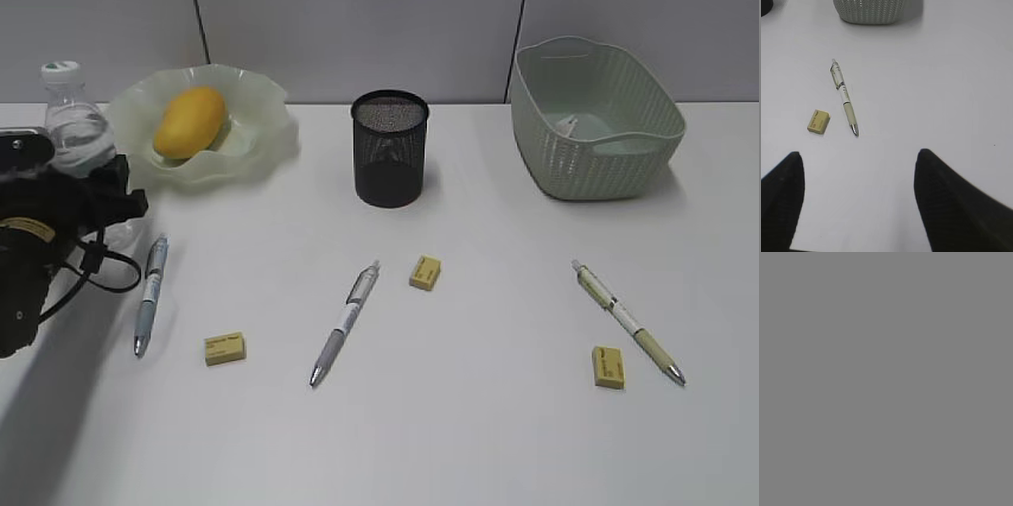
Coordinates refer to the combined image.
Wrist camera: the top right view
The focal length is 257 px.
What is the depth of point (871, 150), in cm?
35.9
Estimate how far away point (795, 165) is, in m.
0.104
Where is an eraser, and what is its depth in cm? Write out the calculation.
Location: (818, 120)
Edges: (814, 132), (824, 111)
Apparent span = √((824 - 814)² + (132 - 111)²) = 23 px
Physical span ≈ 3.4 cm
Depth = focal length × physical span / apparent span = 257 × 3.4 / 23 = 38.0 cm
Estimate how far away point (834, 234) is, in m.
0.307
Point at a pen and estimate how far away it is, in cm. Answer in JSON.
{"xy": [844, 98], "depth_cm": 39.5}
